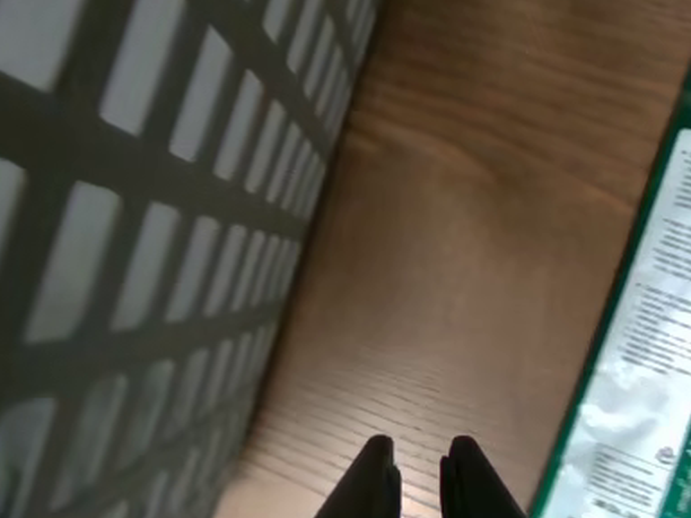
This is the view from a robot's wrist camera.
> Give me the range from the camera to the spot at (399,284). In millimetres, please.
The camera is 299 millimetres from the spot at (399,284).
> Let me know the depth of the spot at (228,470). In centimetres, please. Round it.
It's 30 centimetres away.
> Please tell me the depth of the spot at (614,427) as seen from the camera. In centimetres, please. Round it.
Looks like 27 centimetres.
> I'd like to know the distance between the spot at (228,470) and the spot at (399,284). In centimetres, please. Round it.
Somewhere around 13 centimetres.
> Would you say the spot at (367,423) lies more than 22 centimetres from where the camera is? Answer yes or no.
yes
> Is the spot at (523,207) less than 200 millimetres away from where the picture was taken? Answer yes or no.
no
